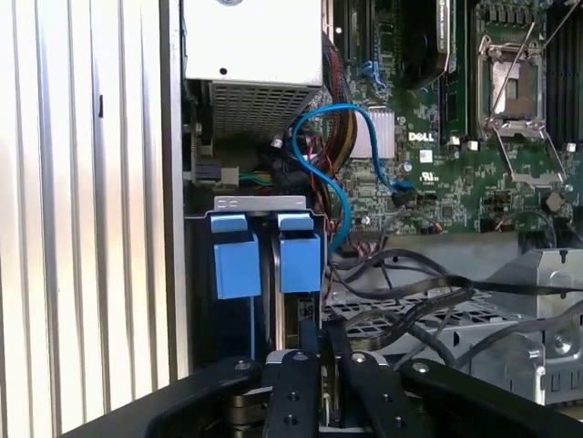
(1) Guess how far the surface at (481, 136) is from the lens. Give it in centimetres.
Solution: Roughly 35.0 centimeters.
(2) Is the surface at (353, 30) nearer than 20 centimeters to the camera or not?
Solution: No.
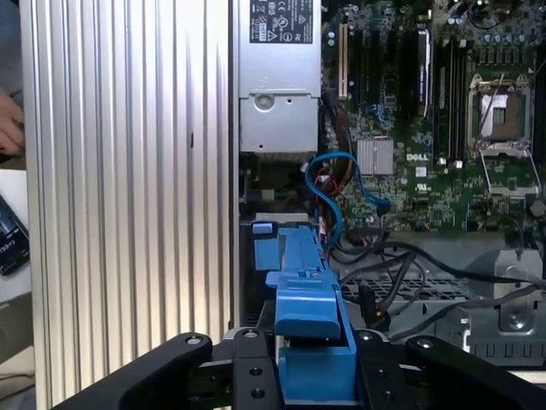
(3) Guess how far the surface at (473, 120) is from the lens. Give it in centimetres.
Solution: Roughly 41.1 centimeters.
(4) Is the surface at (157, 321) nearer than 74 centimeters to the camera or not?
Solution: Yes.
